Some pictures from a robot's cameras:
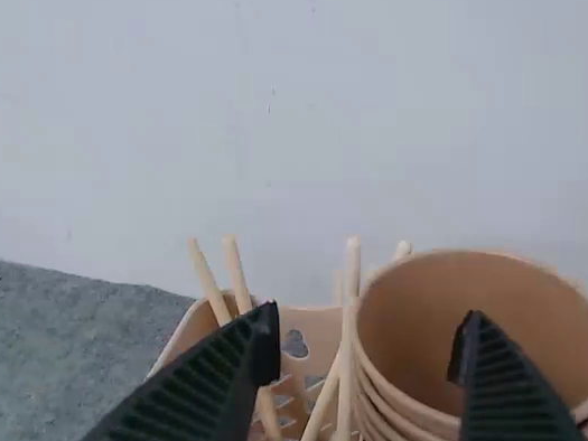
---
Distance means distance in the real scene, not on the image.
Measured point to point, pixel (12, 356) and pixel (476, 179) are 0.38 meters apart.
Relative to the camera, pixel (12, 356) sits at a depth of 0.41 meters.
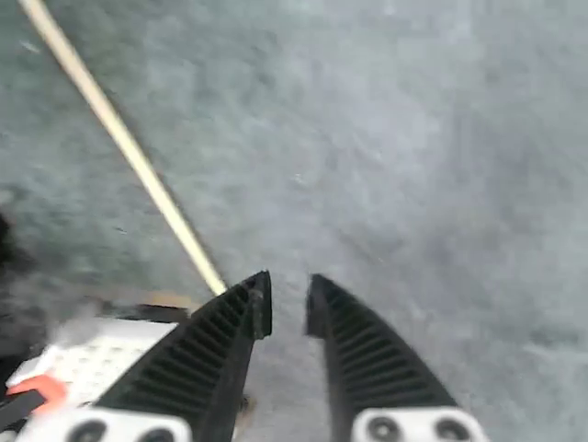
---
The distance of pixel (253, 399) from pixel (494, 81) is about 0.19 meters.
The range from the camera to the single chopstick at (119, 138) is 0.17 meters.
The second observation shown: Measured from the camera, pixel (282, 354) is 0.22 meters away.
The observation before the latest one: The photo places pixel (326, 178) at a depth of 0.35 meters.
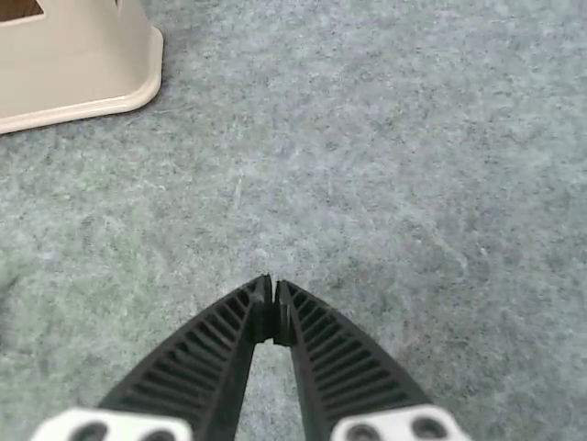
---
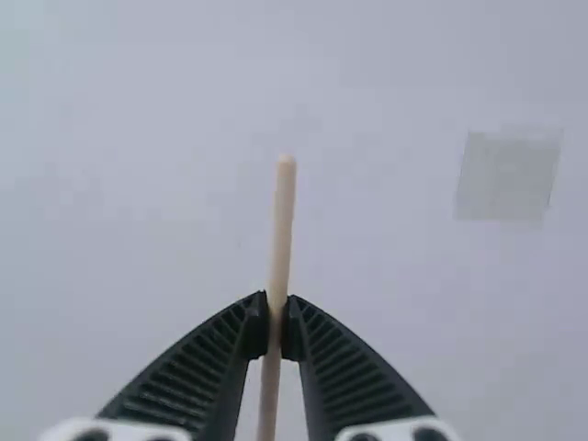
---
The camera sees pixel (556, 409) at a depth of 0.31 meters.
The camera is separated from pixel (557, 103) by 0.27 meters.
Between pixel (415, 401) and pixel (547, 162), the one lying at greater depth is pixel (547, 162).
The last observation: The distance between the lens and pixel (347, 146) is 0.27 meters.
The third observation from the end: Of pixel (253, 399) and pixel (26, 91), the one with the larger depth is pixel (253, 399).
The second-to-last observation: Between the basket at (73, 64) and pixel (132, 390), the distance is 0.18 meters.
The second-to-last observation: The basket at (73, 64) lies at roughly 0.20 meters from the camera.
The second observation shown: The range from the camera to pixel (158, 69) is 0.16 meters.
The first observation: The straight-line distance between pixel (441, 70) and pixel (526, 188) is 0.09 meters.
